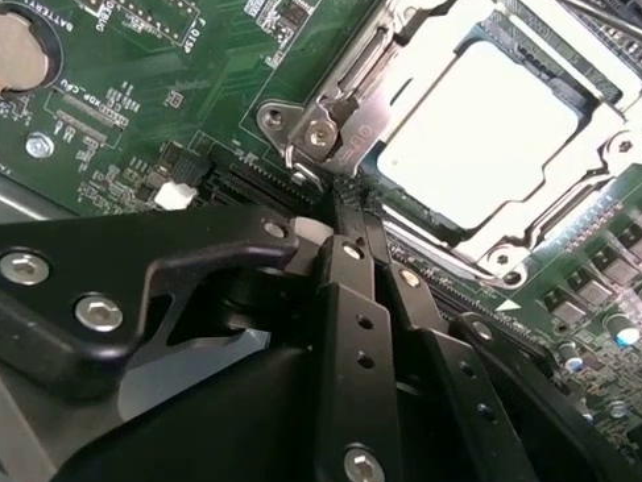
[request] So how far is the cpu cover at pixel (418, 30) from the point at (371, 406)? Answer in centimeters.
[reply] The distance is about 9.3 cm.
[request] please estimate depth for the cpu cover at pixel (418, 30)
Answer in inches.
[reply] Somewhere near 5.0 in.
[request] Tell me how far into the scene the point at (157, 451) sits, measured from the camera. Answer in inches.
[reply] 2.4 in from the camera.
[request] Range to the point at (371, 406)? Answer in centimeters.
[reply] 7.4 cm from the camera.
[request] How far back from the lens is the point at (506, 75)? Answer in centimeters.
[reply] Close to 13.1 cm.
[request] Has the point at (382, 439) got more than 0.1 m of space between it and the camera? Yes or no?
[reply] no
